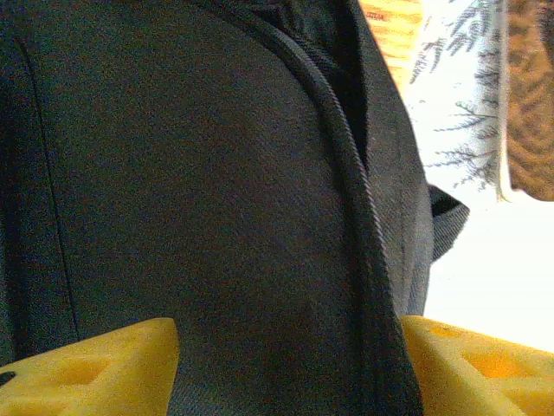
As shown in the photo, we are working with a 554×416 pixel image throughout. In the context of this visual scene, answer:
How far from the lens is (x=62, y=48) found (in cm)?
14.9

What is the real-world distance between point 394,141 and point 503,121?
0.081 m

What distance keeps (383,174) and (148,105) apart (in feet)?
0.302

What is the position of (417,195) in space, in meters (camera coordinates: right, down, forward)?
(0.046, -0.004, 0.113)

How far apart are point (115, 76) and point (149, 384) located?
4.63 inches

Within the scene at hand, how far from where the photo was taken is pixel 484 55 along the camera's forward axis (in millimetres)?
166

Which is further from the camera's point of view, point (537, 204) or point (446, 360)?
point (537, 204)

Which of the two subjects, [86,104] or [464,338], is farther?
[86,104]

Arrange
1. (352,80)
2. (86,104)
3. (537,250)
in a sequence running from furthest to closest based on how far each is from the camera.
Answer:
1. (537,250)
2. (86,104)
3. (352,80)

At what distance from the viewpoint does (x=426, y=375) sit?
0.079 metres

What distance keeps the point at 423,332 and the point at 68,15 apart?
183 mm

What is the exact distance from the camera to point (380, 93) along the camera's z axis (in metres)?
0.104

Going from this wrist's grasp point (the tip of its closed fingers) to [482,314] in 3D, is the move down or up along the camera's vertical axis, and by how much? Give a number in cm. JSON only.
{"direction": "down", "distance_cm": 2.4}

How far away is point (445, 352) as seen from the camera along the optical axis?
70 millimetres

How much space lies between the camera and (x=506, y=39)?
149 mm

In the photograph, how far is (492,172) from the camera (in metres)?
0.173

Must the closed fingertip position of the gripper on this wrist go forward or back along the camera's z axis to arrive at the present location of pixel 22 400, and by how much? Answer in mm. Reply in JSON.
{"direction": "back", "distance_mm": 35}

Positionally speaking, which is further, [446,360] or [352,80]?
[352,80]

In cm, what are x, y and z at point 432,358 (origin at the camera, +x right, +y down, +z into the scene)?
(3.4, 3.4, 7.6)

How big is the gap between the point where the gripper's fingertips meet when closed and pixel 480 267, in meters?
0.139

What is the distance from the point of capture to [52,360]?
7.0 cm

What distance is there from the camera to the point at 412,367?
85 mm

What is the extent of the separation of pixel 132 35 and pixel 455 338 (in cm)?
15.1

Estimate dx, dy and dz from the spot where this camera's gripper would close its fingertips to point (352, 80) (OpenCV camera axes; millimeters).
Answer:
(22, -76, 16)

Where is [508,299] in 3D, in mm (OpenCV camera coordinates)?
(123, 49, 180)

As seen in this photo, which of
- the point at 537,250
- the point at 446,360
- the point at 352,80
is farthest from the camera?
the point at 537,250

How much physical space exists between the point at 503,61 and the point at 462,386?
0.153 m
